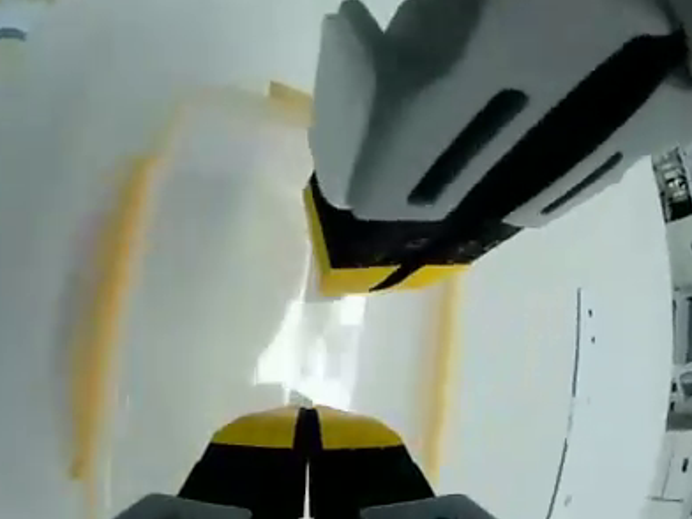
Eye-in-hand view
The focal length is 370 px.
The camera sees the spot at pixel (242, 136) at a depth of 22 centimetres.
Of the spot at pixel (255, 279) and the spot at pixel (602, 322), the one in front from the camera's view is the spot at pixel (255, 279).
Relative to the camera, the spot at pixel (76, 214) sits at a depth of 16 centimetres.
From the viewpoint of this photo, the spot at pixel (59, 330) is 15 centimetres away.
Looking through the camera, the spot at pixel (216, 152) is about 21 centimetres away.
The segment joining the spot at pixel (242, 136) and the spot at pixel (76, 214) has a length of 11 centimetres.
